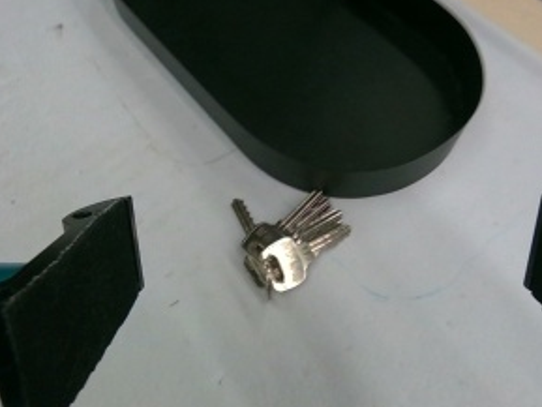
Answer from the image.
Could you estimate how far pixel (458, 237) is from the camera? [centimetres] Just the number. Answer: 21.0
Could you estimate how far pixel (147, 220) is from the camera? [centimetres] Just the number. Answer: 22.0
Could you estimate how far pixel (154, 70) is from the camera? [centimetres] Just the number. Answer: 26.8
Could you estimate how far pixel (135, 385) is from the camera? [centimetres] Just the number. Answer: 18.4
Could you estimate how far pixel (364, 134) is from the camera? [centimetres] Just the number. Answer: 23.8
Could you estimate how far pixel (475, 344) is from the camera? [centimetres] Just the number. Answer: 18.6
